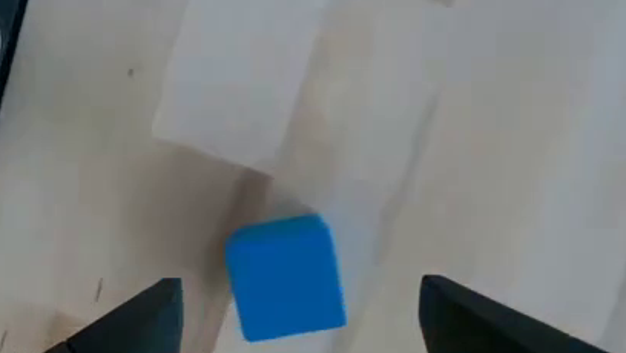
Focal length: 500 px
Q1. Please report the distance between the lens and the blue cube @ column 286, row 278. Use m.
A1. Approximately 0.14 metres.

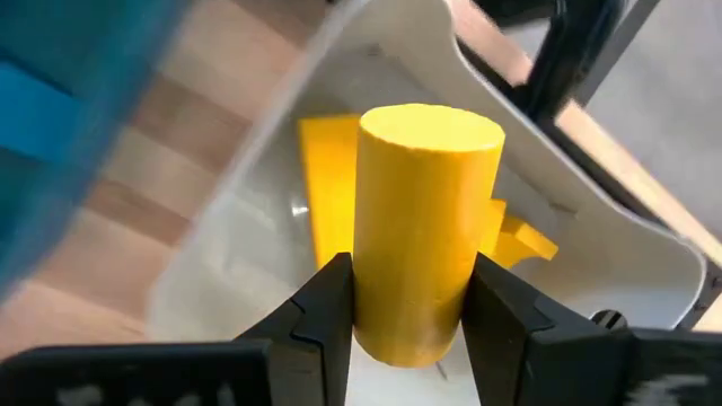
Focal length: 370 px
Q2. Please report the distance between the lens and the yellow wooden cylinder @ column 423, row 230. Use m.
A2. Approximately 0.08 metres.

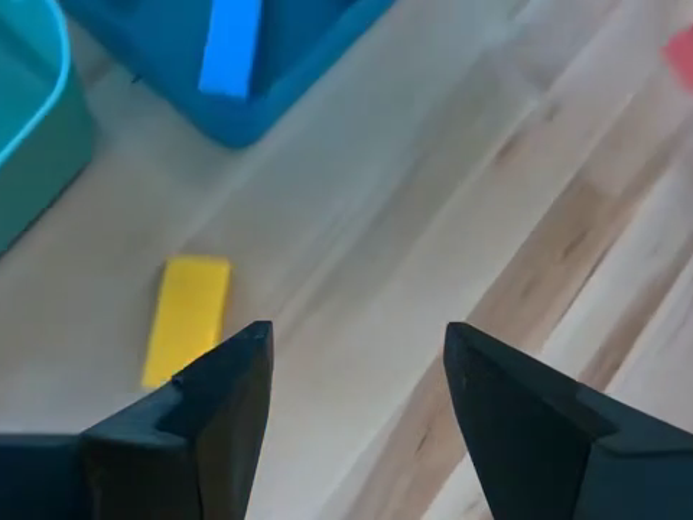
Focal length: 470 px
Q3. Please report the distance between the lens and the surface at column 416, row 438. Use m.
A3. Approximately 0.23 metres.

